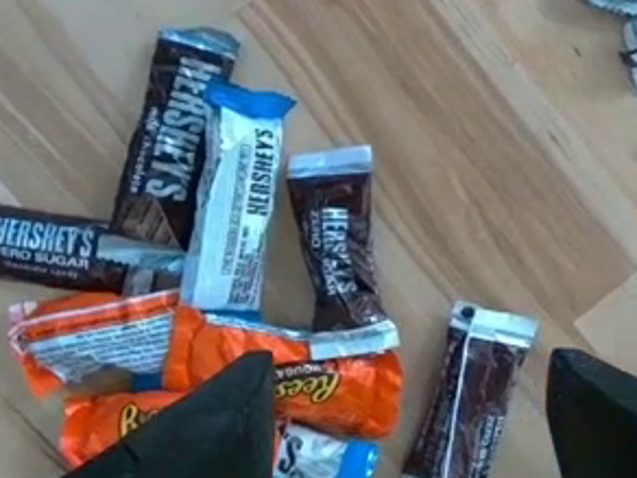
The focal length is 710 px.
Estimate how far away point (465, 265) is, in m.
0.27
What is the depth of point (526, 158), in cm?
26.7
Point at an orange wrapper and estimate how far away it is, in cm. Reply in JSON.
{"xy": [83, 335], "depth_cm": 24.8}
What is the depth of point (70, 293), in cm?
26.1
